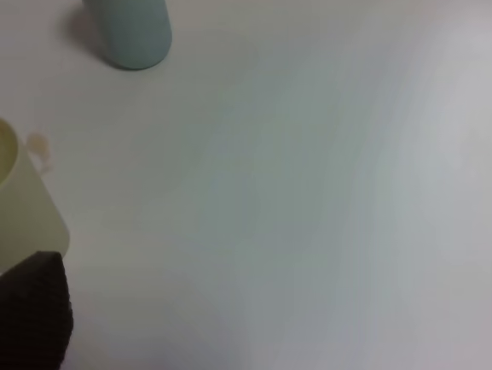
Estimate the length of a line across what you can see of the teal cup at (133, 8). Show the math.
Actual size ≈ 6.2 cm
Edge pixels: (91, 18), (165, 1)
Apparent size = √((165 - 91)² + (18 - 1)²) = 76 px
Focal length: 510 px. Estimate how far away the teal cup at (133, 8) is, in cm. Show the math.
Depth = focal length · actual size / apparent size = 510 · 6.2 / 76 = 41.6 cm
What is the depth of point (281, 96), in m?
0.451
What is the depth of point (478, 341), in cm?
32.0
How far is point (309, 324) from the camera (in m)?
0.328
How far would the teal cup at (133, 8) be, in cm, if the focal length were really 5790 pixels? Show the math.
Depth = focal length · actual size / apparent size = 5790 · 6.2 / 76 = 472.3 cm
